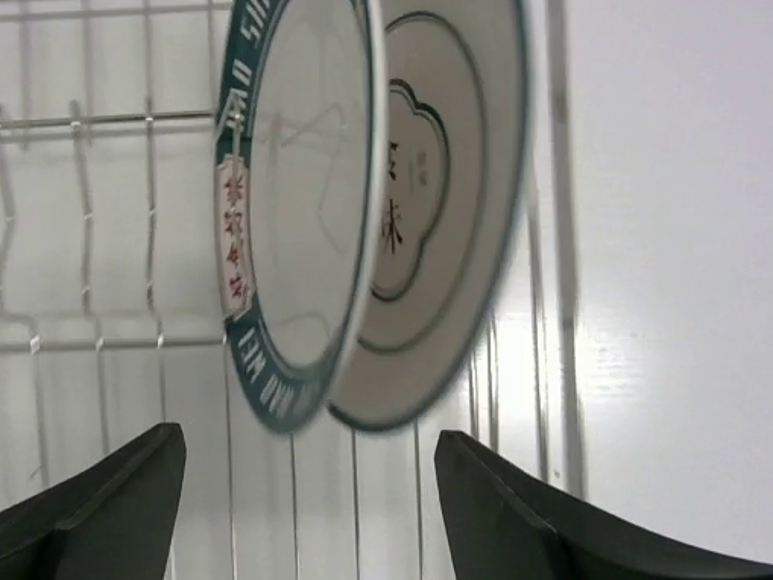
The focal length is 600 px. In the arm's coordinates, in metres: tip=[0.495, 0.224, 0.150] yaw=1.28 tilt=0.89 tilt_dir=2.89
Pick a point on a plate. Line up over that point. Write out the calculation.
Plate: at (454, 38)
Where the gripper would land: (323, 410)
Offset right in the image ~ 0.039 m
Offset up in the image ~ 0.104 m
Image right, in the arm's axes = (cos(yaw), sin(yaw)) = (cos(1.28), sin(1.28)) = (0.287, 0.958)
Image up, in the arm's axes = (-sin(yaw), cos(yaw)) = (-0.958, 0.287)
Move = offset right * image right + offset up * image up = 0.039 * (0.287, 0.958) + 0.104 * (-0.958, 0.287) = (-0.088, 0.067) m
Goal = tip + move = (0.495, 0.224) + (-0.088, 0.067) = (0.407, 0.291) m
Distance to move = sqrt((-0.088)**2 + 0.067**2) = 0.111 m
Lined up to begin with (within 0.02 m)? 0.111 >= 0.02, so no
